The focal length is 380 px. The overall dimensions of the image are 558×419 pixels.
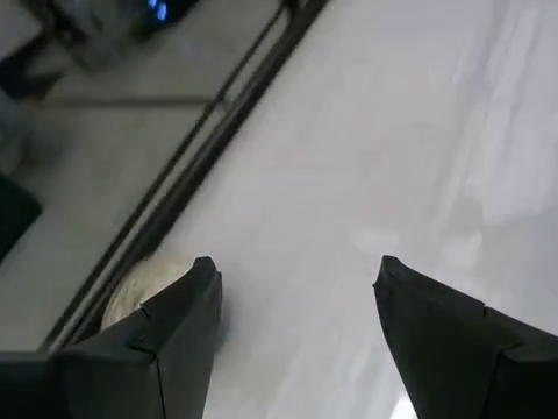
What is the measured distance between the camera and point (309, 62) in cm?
50.7

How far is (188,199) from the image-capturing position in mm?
418

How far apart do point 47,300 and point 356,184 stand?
75.59 inches

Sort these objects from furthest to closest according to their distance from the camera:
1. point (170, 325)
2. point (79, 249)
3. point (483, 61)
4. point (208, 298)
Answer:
point (79, 249), point (483, 61), point (208, 298), point (170, 325)

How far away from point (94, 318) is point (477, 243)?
0.336 meters

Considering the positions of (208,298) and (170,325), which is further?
(208,298)

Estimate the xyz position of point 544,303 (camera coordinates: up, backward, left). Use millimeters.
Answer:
(-56, -229, -158)

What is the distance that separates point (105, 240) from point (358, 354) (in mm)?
1845

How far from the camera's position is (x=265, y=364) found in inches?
10.78

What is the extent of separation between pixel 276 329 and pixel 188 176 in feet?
0.668

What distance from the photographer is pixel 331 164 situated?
37.5 centimetres

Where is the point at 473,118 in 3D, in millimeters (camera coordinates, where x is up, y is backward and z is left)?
(80, -337, -171)

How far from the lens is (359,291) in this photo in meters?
0.281

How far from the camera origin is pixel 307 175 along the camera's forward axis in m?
0.380

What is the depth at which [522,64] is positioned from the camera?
13.78 inches

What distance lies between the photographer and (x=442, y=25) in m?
0.434

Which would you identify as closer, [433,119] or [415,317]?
[415,317]

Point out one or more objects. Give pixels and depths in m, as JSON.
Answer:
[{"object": "pale-lidded tin", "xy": [134, 292], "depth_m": 0.356}]
